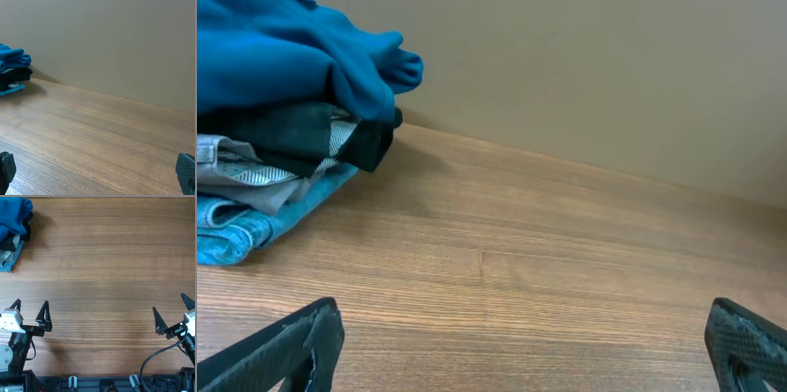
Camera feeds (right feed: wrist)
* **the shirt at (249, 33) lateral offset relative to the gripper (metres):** 0.207 left
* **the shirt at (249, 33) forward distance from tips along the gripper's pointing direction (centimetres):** 22.8
